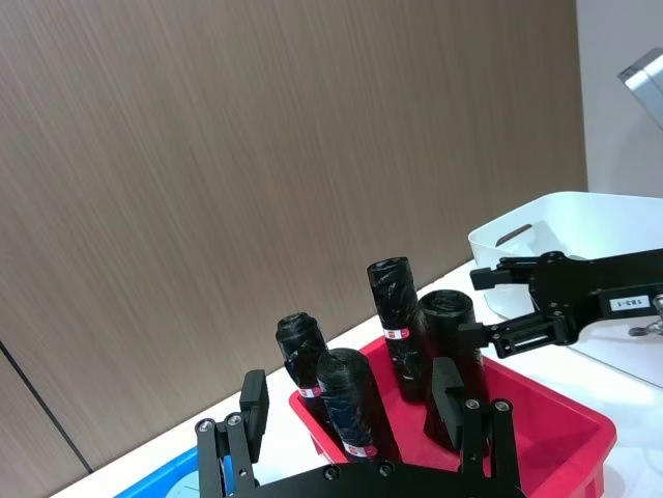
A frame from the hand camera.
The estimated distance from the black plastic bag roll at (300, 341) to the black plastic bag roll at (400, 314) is 11.4cm.
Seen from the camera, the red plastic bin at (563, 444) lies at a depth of 33.4cm.
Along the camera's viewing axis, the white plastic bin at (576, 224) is 60.7cm out.
